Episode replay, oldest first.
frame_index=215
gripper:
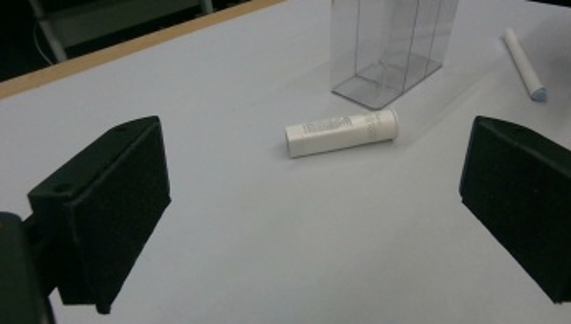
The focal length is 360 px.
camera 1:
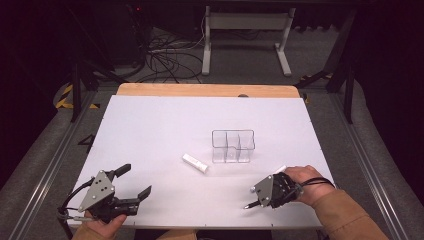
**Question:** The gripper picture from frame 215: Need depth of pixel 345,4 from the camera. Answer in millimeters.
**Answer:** 293 millimetres

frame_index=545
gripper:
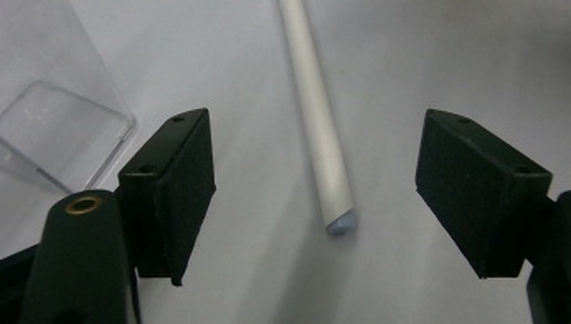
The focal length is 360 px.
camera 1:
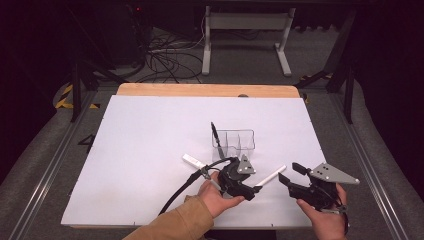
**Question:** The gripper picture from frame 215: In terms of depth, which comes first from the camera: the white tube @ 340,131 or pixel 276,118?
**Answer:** the white tube @ 340,131

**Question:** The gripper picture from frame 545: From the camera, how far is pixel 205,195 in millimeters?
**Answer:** 98 millimetres

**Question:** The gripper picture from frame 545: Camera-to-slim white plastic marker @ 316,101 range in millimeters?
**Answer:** 156 millimetres

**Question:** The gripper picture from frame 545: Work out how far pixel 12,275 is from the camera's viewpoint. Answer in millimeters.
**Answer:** 64 millimetres

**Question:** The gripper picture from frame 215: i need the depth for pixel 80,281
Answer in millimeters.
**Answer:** 70 millimetres

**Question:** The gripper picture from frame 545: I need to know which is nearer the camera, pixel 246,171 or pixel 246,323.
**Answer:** pixel 246,323

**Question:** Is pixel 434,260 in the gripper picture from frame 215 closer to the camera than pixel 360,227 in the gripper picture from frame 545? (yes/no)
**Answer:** no

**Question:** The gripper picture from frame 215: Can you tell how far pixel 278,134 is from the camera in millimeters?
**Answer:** 316 millimetres

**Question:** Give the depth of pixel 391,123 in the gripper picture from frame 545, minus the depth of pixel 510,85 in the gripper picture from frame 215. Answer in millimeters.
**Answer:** -185 millimetres

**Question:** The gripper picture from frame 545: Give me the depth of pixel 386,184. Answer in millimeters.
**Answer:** 153 millimetres

